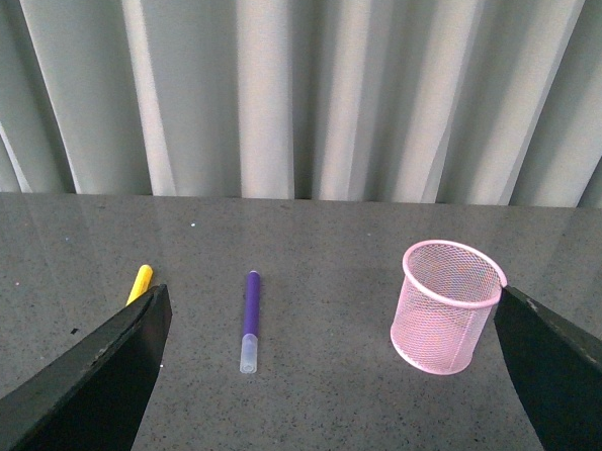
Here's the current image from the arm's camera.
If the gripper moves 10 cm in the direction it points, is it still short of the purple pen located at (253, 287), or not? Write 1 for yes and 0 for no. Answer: 1
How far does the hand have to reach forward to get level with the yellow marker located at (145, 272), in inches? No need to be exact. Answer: 12 in.
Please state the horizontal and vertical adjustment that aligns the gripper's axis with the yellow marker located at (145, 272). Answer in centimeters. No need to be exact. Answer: Move the gripper 18 cm to the left and 22 cm down.
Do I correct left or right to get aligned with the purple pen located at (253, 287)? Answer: Left, judging by the image.
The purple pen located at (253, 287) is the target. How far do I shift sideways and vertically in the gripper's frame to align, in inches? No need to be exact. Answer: To line the gripper up with the purple pen located at (253, 287) in its own frame, it should move 2 in to the left and 9 in down.
